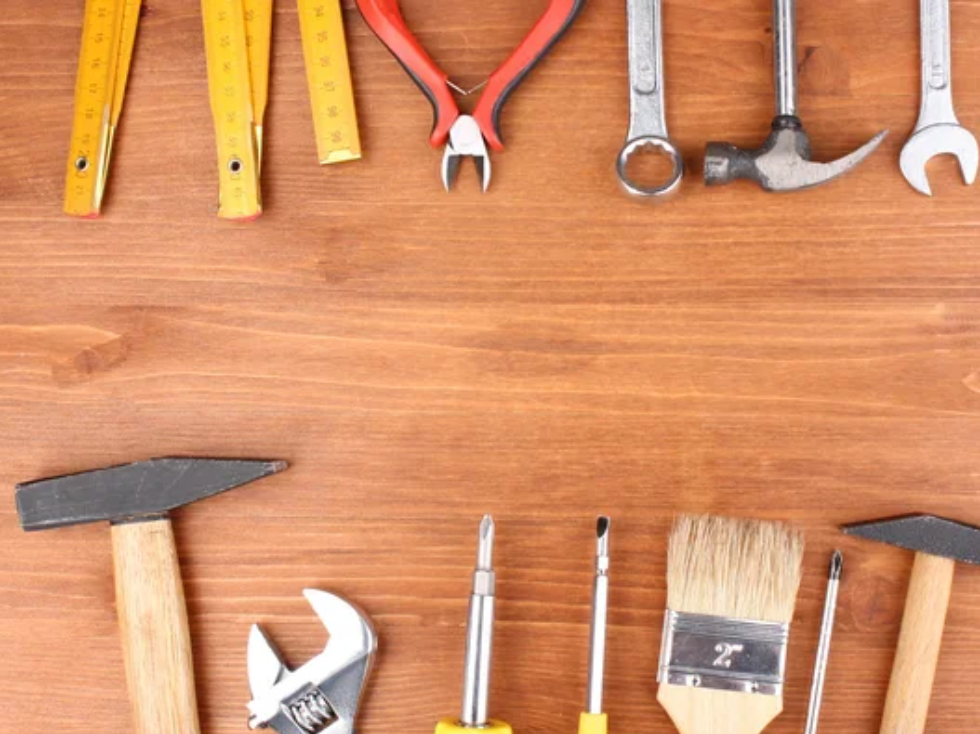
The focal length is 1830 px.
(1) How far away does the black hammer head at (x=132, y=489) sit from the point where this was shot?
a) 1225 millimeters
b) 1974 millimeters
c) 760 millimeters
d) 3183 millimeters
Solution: c
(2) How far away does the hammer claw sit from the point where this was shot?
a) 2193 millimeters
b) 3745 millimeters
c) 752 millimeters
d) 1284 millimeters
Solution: c
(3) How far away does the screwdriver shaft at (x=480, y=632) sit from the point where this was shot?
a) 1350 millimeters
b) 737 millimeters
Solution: b
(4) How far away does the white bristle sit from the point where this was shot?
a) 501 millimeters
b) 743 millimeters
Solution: b
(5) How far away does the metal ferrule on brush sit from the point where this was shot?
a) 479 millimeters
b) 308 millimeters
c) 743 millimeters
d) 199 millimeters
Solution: c
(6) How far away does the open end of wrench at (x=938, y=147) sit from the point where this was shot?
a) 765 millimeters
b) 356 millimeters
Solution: a
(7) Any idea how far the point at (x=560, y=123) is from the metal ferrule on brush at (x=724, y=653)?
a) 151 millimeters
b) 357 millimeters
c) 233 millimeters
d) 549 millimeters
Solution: c
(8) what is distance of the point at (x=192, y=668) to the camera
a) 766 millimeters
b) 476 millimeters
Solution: a
